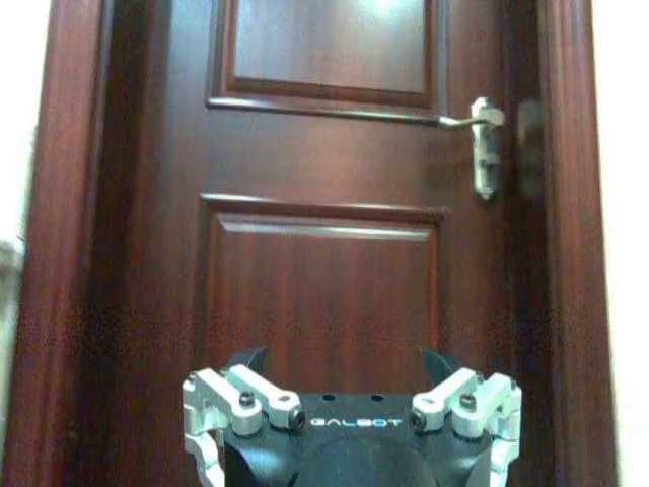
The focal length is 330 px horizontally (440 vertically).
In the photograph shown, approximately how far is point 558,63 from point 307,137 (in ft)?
1.363

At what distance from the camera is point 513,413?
0.152 metres

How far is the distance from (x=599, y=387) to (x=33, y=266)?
0.792 m

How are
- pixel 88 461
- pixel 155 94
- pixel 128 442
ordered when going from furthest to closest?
pixel 155 94 > pixel 128 442 > pixel 88 461

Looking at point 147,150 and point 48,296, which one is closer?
point 48,296

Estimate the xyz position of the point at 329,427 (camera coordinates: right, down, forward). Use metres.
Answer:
(0.000, 0.052, 0.129)

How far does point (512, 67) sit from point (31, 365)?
2.721 ft

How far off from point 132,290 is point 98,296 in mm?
65

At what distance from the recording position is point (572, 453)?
473 millimetres

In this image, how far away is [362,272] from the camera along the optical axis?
0.585 meters

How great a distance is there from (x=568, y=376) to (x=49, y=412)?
2.338ft

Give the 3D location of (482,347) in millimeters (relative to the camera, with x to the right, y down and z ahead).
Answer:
(272, 133, 591)

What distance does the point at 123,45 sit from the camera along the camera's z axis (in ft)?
1.699

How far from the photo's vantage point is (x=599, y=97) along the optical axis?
54.0 cm

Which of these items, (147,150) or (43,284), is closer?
(43,284)

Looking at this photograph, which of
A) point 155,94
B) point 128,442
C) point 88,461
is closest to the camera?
point 88,461

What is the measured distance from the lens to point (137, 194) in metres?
0.556

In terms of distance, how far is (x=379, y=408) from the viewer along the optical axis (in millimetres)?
136

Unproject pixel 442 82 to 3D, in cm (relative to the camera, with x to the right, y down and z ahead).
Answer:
(21.4, -23.5, 62.7)

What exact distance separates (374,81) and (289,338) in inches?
15.02

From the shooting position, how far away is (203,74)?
1.929ft

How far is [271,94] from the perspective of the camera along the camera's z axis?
1.956ft

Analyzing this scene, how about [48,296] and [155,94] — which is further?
[155,94]
